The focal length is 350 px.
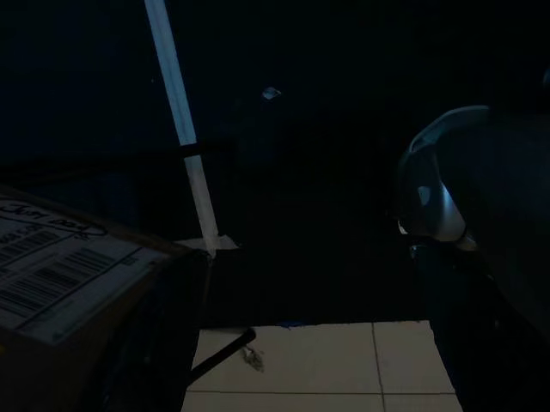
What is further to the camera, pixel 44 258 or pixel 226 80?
pixel 226 80

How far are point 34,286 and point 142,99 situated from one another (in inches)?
14.46

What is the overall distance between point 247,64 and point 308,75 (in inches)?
2.93

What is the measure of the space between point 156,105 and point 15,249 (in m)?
0.340

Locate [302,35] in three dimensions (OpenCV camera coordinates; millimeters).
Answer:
(28, -196, 403)

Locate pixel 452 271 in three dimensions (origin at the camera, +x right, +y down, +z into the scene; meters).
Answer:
(0.041, 0.016, 0.083)

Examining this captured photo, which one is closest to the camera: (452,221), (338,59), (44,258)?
(44,258)

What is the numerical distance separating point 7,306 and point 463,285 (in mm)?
136

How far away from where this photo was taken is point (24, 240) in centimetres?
15.0

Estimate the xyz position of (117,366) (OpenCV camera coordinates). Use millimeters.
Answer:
(-28, 29, 61)

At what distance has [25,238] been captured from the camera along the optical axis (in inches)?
5.96

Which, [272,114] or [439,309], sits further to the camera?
[272,114]

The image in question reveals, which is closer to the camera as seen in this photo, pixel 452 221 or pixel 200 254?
pixel 200 254

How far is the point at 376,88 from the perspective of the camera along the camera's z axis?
0.418m

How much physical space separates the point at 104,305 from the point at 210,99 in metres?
0.357

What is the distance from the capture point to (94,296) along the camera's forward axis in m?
0.135

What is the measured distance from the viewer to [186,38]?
1.357ft

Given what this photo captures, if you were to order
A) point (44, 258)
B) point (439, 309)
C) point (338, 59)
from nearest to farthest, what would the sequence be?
point (439, 309)
point (44, 258)
point (338, 59)

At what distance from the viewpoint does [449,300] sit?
81 mm

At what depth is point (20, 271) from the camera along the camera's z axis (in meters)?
0.130

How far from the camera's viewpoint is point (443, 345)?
80 mm

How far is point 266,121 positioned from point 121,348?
0.403 m

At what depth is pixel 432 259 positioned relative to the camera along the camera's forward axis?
9.1cm
